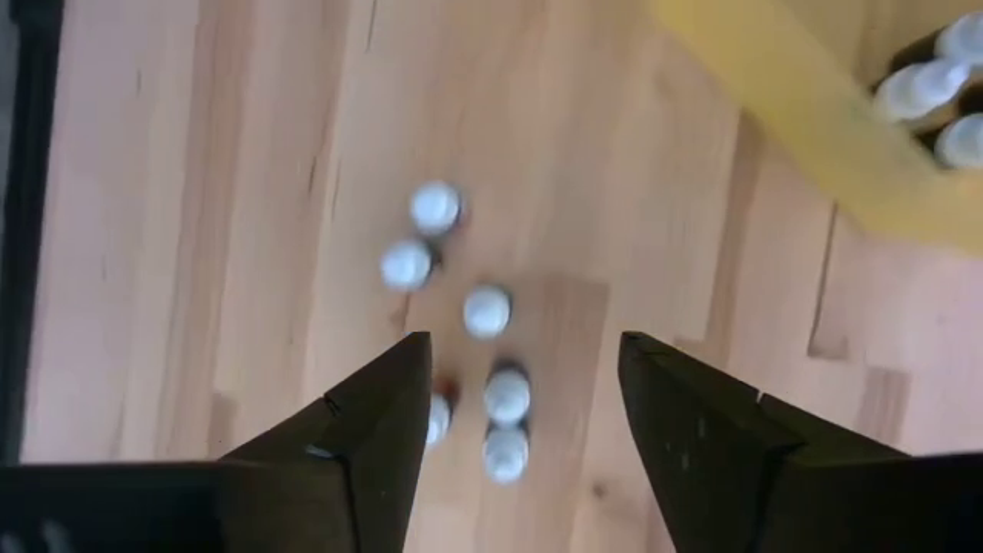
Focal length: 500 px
What's the range from the camera to the white-capped bottle at <919, 89>?
Answer:
168 mm
Please estimate how far the white cap at <507, 443> lies from the yellow tray at <910, 200>.
Answer:
196 mm
Let's figure out how wide the white cap at <507, 443> is.
Answer:
16 mm
Please report the distance between the lens and the yellow tray at <910, 200>.
Answer:
208 mm
